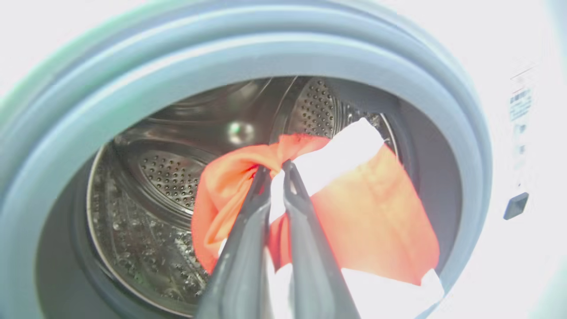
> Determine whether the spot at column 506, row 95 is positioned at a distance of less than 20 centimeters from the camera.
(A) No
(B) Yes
B
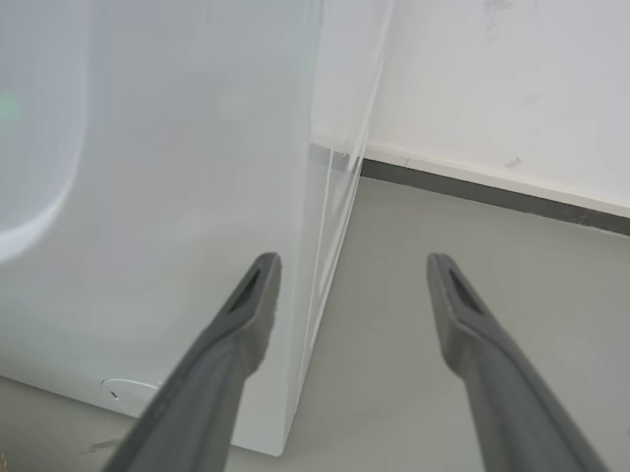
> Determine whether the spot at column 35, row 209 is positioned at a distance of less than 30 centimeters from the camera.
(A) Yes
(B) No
A
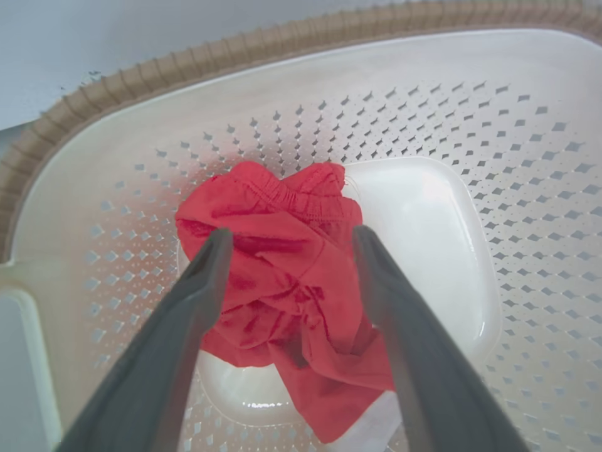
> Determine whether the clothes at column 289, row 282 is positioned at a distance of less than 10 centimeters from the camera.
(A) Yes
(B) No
B
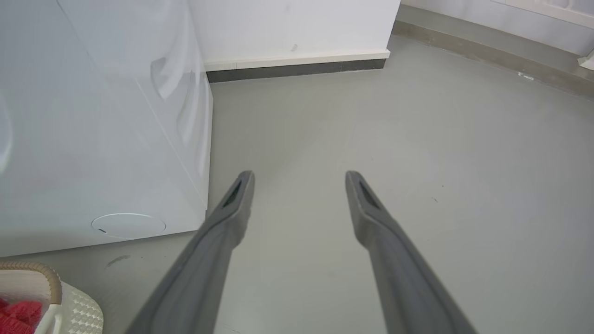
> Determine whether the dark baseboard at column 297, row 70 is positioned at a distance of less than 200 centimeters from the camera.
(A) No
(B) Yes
B
